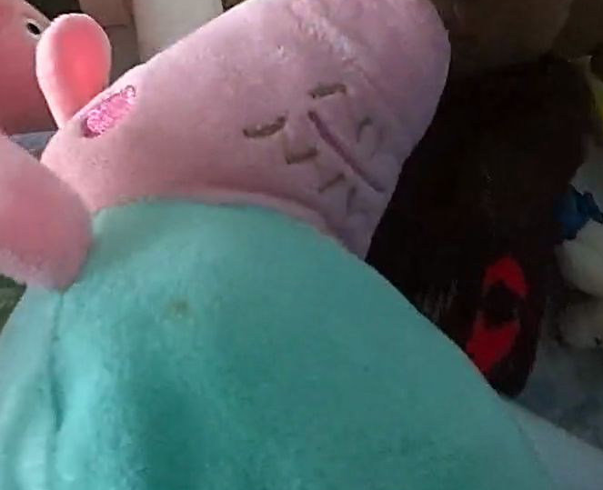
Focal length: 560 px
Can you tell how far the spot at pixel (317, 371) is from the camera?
0.074 m
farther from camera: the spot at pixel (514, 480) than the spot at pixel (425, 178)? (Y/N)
N
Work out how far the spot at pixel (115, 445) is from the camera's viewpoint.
0.065 m
